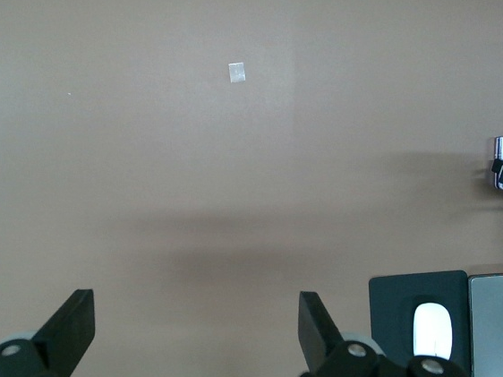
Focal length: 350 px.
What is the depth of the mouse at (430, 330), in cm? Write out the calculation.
Physical size ~ 6.0 cm
Edge pixels: (413, 330), (451, 330)
Size in the image = 451 - 413 = 38 px
Depth = focal length * physical size / size in the image = 350 * 6.0 / 38 = 55.3 cm
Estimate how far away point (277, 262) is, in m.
0.586
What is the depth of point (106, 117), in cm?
57.5
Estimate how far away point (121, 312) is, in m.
0.606
